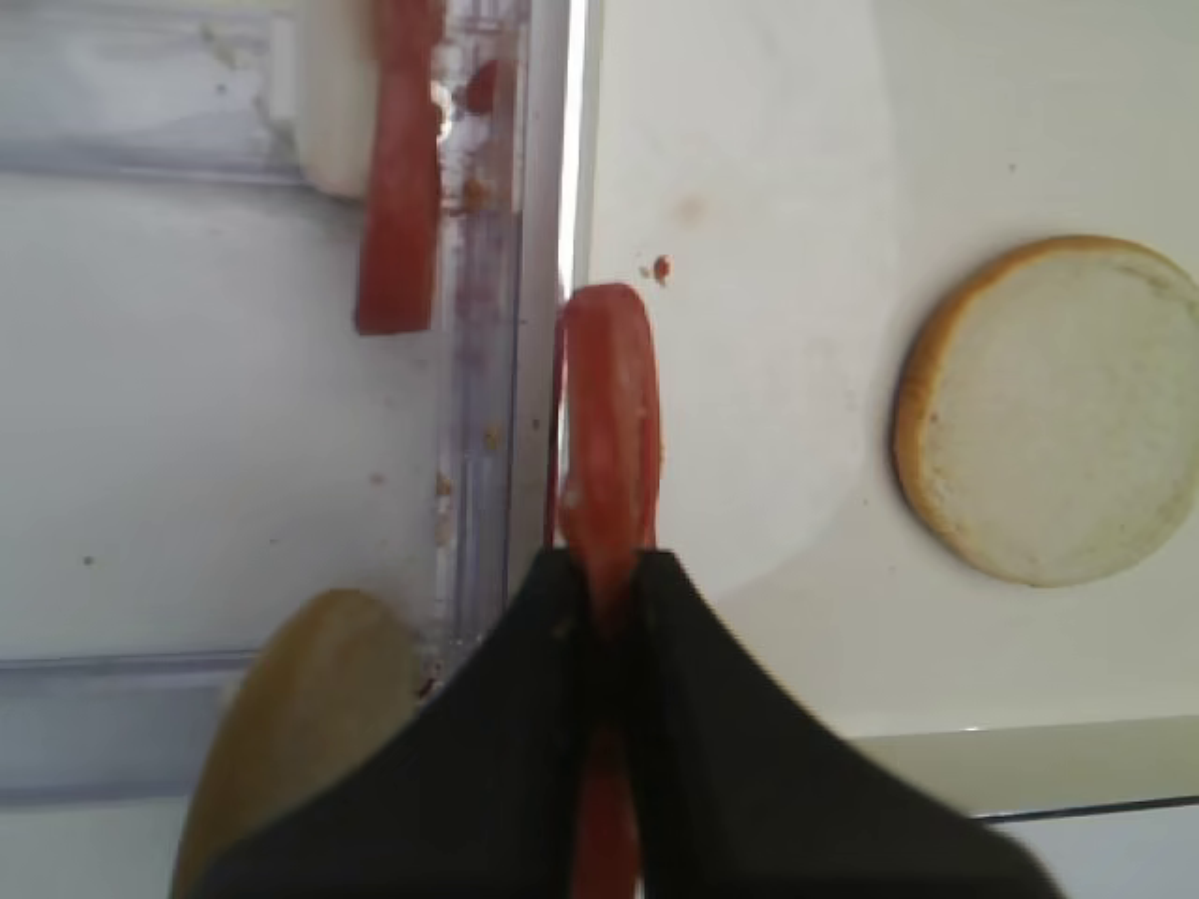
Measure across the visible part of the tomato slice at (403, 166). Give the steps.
Real span ≈ 1.0 cm
Endpoints: (373, 165), (438, 169)
Span in pixels = √((438 - 373)² + (169 - 165)²) = 65 px
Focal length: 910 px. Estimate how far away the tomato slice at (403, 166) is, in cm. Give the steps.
Depth = focal length · real span / span in pixels = 910 · 1.0 / 65 = 14.0 cm
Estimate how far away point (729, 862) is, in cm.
5.4
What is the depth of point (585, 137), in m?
0.205
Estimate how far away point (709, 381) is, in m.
0.221
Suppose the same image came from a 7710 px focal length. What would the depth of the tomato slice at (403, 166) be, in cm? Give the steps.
Depth = focal length · real span / span in pixels = 7710 · 1.0 / 65 = 118.6 cm
